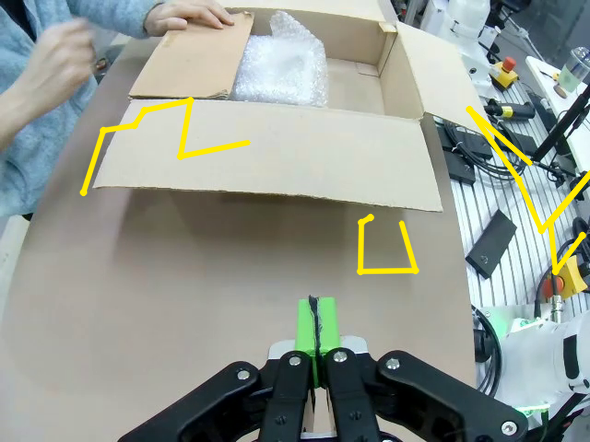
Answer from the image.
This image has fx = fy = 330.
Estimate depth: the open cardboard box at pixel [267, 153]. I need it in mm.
Approximately 316 mm.
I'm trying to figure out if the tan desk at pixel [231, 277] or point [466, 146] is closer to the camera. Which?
The tan desk at pixel [231, 277].
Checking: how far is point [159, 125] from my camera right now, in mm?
Approximately 327 mm.
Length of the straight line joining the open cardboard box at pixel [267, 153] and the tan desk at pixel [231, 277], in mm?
Approximately 143 mm.
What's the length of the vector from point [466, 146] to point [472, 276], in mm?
Approximately 300 mm.
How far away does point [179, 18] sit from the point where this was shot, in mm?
Approximately 417 mm.
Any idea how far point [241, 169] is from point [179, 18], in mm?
Approximately 309 mm.
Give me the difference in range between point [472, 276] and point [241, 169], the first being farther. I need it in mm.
Approximately 234 mm.
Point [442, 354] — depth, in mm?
Approximately 336 mm.
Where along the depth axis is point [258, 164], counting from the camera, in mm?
Approximately 309 mm.
